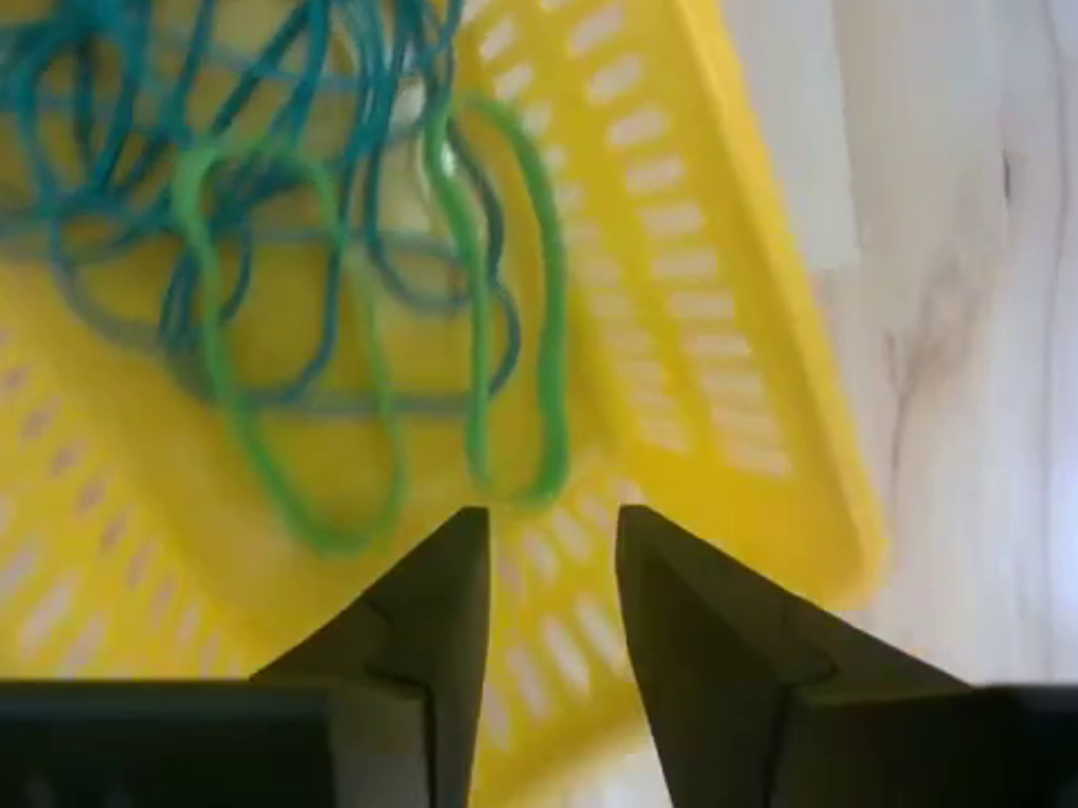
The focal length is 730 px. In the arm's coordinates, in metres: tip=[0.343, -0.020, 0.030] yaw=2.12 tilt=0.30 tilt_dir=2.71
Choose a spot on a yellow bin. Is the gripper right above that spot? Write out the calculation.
Yellow bin: pixel (12, 485)
Spot straight below the gripper: (494, 468)
Error right in the image ~ -0.087 m
Error up in the image ~ 0.001 m
Image right, in the arm's axes = (cos(yaw), sin(yaw)) = (cos(2.12), sin(2.12)) = (-0.522, 0.853)
Image up, in the arm's axes = (-sin(yaw), cos(yaw)) = (-0.853, -0.522)
Move = error right * image right + error up * image up = -0.087 * (-0.522, 0.853) + 0.001 * (-0.853, -0.522) = (0.045, -0.075) m
Target = tip + move = (0.343, -0.020) + (0.045, -0.075) = (0.388, -0.095) m
Length of the move = sqrt(0.045**2 + (-0.075)**2) = 0.087 m
Lined up (within 0.02 m)? 0.087 >= 0.02, so no
